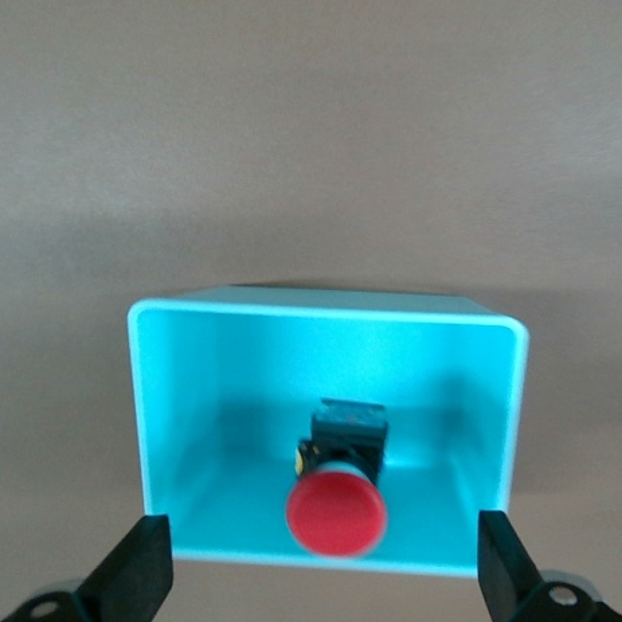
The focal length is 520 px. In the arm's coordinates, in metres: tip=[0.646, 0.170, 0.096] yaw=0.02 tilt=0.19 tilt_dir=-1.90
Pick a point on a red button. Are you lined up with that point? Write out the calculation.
Red button: at (336, 512)
Spot straight below the gripper: (338, 469)
Offset right in the image ≈ -0.001 m
Offset up in the image ≈ -0.016 m
Image right, in the arm's axes = (cos(yaw), sin(yaw)) = (cos(0.02), sin(0.02)) = (1.000, 0.020)
Image up, in the arm's axes = (-sin(yaw), cos(yaw)) = (-0.020, 1.000)
Move = offset right × image right + offset up × image up = -0.001 × (1.000, 0.020) + (-0.016) × (-0.020, 1.000) = (-0.001, -0.016) m
Target = tip + move = (0.646, 0.170) + (-0.001, -0.016) = (0.645, 0.154) m
Distance to move = √((-0.001)² + (-0.016)²) = 0.016 m
Lined up (within 0.02 m)? 0.016 < 0.02, so yes
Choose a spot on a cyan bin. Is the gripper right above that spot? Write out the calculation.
Cyan bin: at (329, 312)
Spot straight below the gripper: (338, 469)
Offset right in the image ≈ -0.003 m
Offset up in the image ≈ 0.058 m
Image right, in the arm's axes = (cos(yaw), sin(yaw)) = (cos(0.02), sin(0.02)) = (1.000, 0.020)
Image up, in the arm's axes = (-sin(yaw), cos(yaw)) = (-0.020, 1.000)
Move = offset right × image right + offset up × image up = -0.003 × (1.000, 0.020) + 0.058 × (-0.020, 1.000) = (-0.004, 0.058) m
Target = tip + move = (0.646, 0.170) + (-0.004, 0.058) = (0.642, 0.228) m
Distance to move = √((-0.004)² + 0.058²) = 0.058 m
Lined up (within 0.02 m)? 0.058 ≥ 0.02, so no
